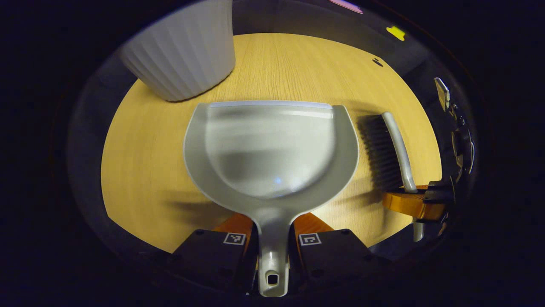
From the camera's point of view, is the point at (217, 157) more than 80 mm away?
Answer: Yes.
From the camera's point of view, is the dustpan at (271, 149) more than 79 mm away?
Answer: Yes.
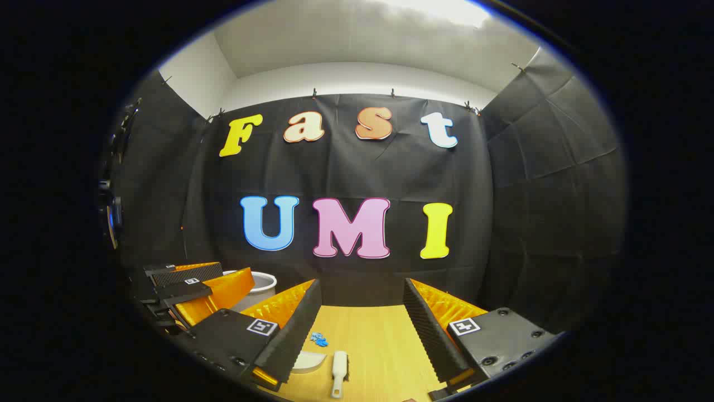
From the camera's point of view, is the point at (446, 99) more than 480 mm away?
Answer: Yes.
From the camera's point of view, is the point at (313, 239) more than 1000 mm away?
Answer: No.
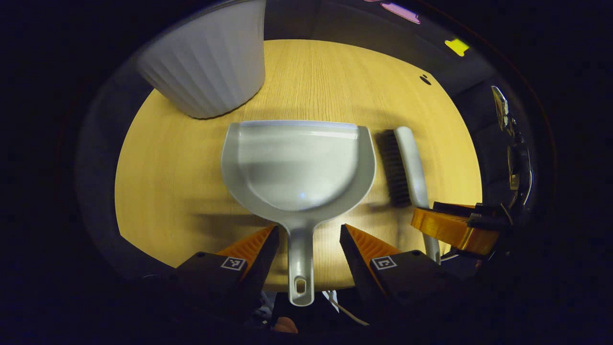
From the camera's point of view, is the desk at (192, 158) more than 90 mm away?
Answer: Yes.
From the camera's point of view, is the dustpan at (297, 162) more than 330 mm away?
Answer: No.
